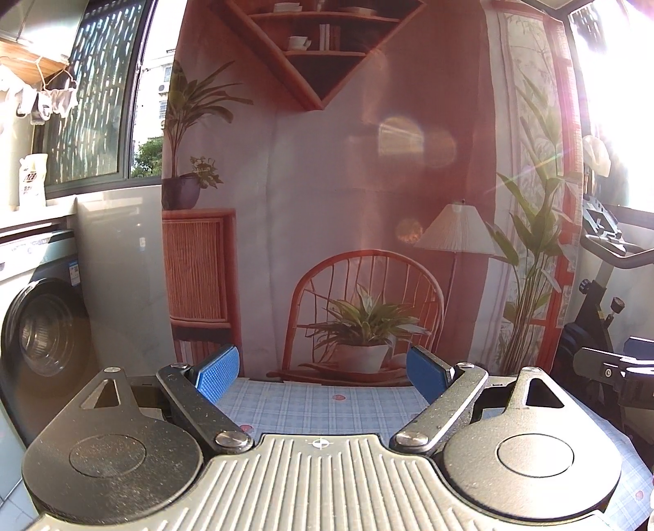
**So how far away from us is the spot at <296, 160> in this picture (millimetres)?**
613 millimetres.

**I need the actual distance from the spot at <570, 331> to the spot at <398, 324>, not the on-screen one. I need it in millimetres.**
684 millimetres.

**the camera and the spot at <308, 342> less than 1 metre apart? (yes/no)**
Yes.

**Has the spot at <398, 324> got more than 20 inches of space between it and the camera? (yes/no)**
Yes.

